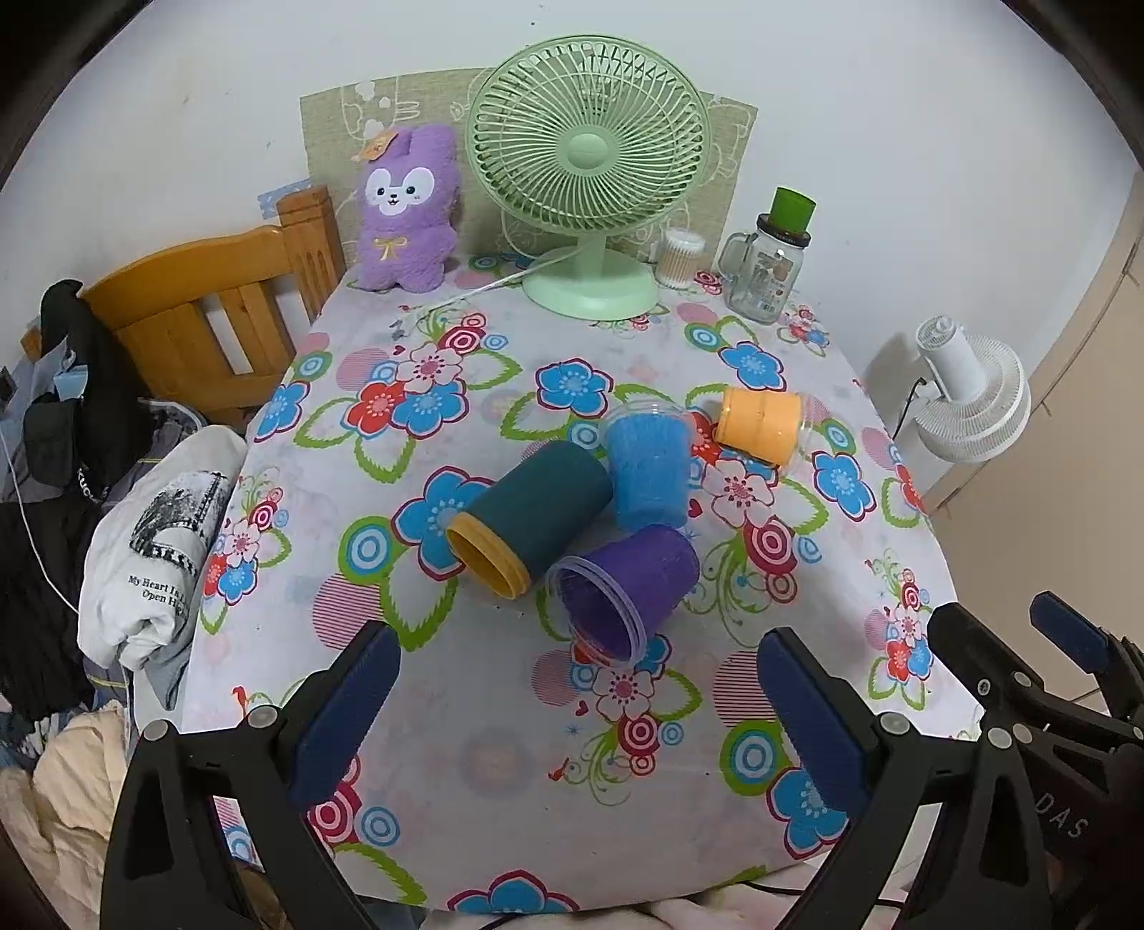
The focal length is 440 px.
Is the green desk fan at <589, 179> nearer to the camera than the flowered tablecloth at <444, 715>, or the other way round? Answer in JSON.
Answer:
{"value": "flowered tablecloth"}
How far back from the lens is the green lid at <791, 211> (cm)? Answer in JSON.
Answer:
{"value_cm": 39.8}
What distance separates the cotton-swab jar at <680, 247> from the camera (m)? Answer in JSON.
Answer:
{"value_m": 0.498}
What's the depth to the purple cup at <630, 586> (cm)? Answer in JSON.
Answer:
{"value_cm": 23.9}
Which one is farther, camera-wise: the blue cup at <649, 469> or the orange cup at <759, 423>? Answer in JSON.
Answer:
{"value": "orange cup"}
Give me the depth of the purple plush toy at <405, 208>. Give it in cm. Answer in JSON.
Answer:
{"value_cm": 40.9}
